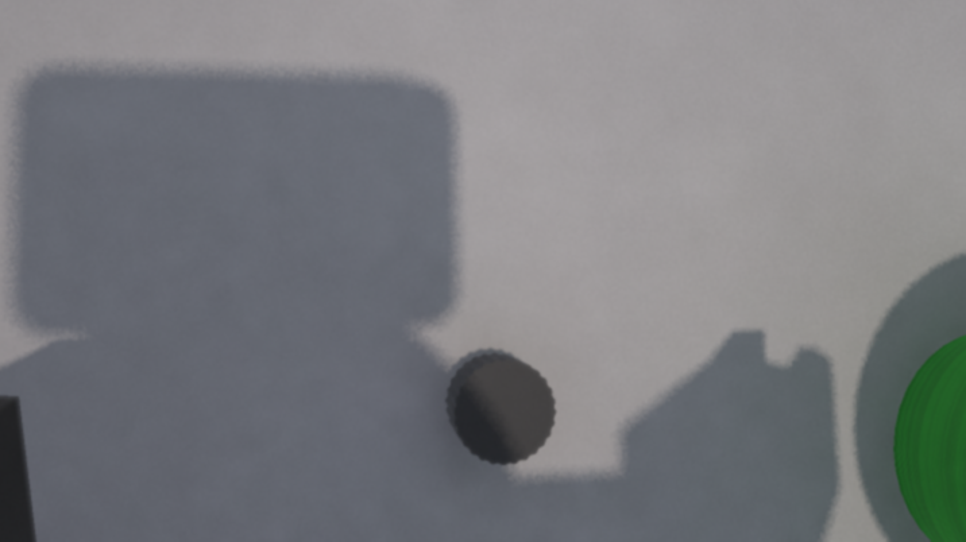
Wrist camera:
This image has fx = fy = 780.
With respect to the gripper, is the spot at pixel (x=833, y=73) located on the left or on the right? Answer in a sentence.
In this image, the spot at pixel (x=833, y=73) sits on the gripper's right.
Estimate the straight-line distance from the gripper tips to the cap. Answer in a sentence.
Right now, the cap is 0.04 meters from the gripper tips.
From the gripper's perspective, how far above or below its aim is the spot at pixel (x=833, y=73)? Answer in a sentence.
Measured in the wrist cam image, the spot at pixel (x=833, y=73)'s vertical distance from the end effector's aim line is 0.05 meters up.
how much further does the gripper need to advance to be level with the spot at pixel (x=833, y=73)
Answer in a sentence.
In the pointing direction, the distance still to close between the jaws and the spot at pixel (x=833, y=73) is 0.08 meters.
